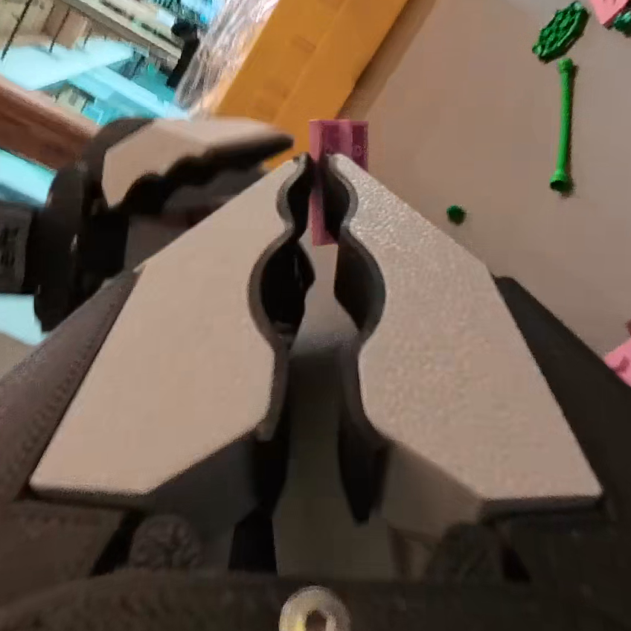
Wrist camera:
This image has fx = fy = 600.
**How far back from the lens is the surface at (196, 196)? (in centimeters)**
22.8 cm.

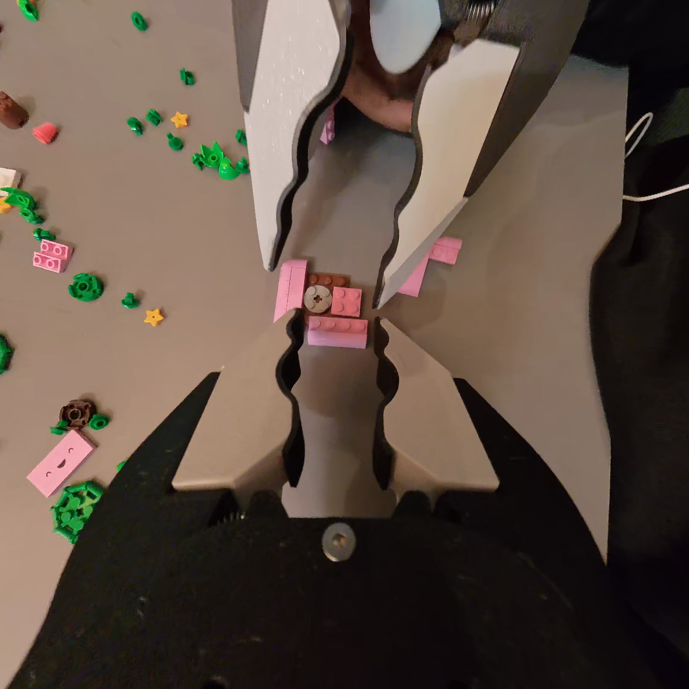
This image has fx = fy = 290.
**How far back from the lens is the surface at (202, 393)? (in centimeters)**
8.6 cm.

